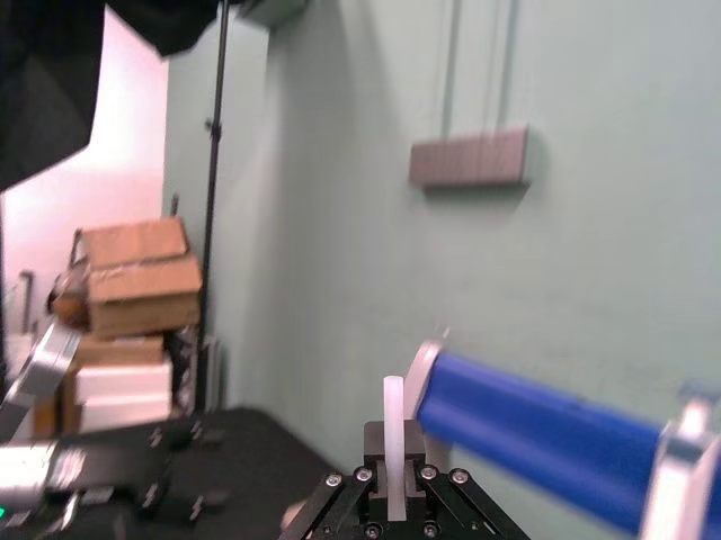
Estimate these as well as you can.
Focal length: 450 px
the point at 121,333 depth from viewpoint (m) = 1.72
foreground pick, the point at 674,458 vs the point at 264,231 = point at 674,458
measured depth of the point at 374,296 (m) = 1.05
